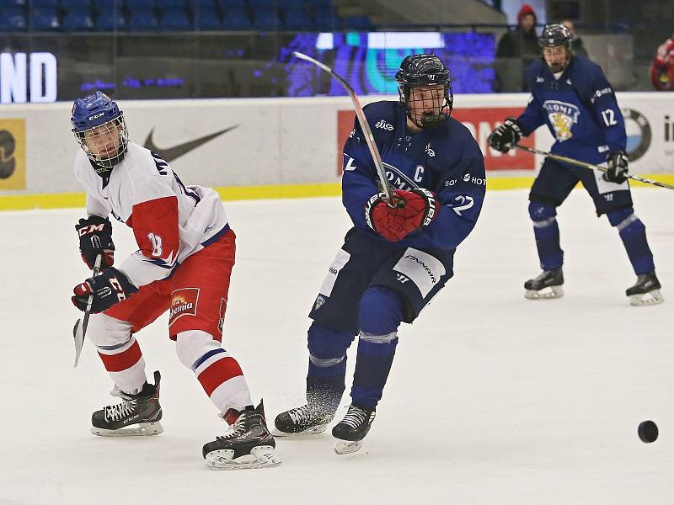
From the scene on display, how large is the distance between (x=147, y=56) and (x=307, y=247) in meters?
5.09

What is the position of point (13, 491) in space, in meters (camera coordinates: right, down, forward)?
(-0.74, 0.54, 5.92)

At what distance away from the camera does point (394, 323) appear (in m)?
6.43

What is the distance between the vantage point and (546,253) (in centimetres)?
1155

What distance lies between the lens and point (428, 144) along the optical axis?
674 centimetres

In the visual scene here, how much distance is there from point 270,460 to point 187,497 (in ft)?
1.71

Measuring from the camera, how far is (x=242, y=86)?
1897 centimetres

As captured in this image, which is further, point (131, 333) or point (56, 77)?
point (56, 77)

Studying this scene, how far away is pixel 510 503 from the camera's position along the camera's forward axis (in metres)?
5.71

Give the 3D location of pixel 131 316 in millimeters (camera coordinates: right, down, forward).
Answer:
(-538, 166, 6805)

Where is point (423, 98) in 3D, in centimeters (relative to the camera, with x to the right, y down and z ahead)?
(22, -39, 665)

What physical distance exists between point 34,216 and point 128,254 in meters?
2.72

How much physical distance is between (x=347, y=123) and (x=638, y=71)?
3.36 meters

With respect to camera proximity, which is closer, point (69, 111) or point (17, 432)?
point (17, 432)

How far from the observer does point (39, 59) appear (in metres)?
18.3

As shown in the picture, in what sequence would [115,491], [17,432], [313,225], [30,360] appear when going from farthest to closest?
[313,225] > [30,360] > [17,432] > [115,491]

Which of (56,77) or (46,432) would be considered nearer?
(46,432)

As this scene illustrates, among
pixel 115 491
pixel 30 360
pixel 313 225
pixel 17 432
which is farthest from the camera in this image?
pixel 313 225

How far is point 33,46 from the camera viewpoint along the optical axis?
18.4 metres

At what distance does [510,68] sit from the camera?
802 inches

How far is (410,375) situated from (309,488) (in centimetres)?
252

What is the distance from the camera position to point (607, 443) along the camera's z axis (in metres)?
6.76

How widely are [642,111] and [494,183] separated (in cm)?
130
